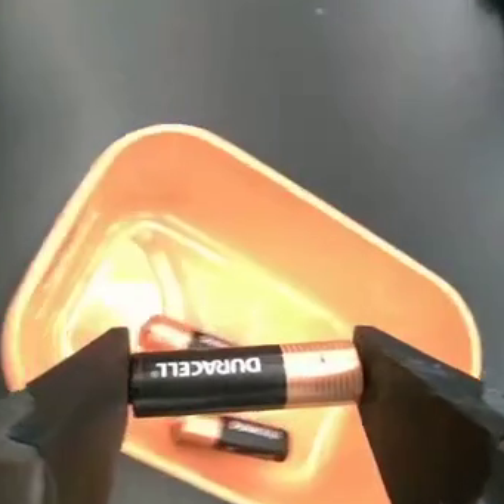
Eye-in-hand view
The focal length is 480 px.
Tell me the gap between the fingertips and the orange tray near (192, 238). I need it in cm. No need to be exact. Say it as you would aloud. Twelve centimetres.
